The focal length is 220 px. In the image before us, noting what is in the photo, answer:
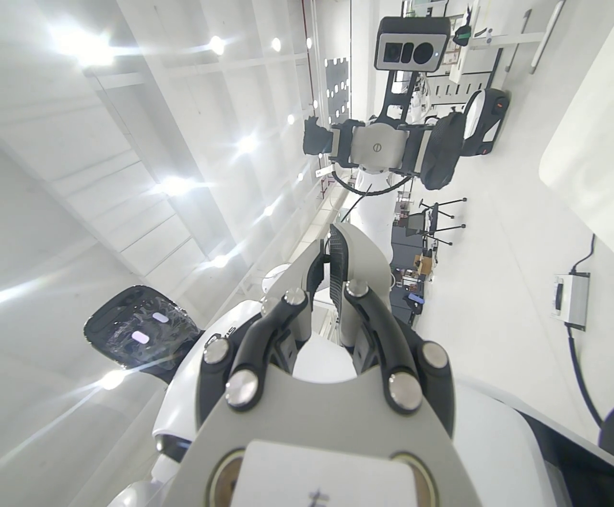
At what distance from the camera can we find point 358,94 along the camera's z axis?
290.52 inches

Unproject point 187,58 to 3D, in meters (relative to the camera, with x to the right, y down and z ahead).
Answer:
(-2.824, -3.652, 4.366)

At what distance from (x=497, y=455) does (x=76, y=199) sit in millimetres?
5285

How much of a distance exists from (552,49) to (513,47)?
0.944m

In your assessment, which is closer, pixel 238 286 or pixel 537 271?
pixel 537 271

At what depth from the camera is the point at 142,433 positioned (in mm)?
4315

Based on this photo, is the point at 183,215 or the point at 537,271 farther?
the point at 183,215

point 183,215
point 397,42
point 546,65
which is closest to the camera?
point 397,42

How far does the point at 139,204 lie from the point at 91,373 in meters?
3.057

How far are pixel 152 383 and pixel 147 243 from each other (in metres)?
2.959

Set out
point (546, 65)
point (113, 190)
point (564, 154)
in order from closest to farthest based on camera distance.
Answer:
1. point (564, 154)
2. point (546, 65)
3. point (113, 190)

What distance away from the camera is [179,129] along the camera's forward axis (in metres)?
4.423

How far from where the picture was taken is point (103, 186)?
3.639 m

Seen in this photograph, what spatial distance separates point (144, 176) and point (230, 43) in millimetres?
3755

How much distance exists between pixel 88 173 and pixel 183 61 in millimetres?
2812

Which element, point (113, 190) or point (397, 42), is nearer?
point (397, 42)

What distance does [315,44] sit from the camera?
709.0 centimetres

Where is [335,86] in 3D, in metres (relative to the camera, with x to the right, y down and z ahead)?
(0.360, -5.430, 7.683)

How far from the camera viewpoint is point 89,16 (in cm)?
323.3

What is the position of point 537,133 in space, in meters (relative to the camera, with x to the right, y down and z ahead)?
(1.717, -0.841, 1.728)

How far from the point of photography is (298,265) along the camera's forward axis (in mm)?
106

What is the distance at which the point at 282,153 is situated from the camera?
280.72 inches

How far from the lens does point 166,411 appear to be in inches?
14.62
